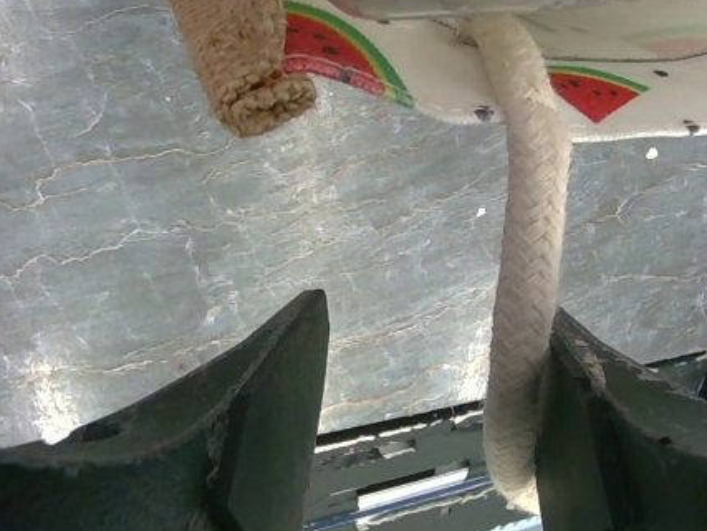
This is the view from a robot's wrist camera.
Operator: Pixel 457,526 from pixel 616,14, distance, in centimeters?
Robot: 35.6 cm
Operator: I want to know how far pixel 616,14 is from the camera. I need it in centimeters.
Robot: 15.2 cm
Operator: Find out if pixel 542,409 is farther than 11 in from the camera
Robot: no
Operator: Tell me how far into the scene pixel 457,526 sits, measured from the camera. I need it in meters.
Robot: 0.423 m
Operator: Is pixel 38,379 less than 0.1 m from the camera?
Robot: no
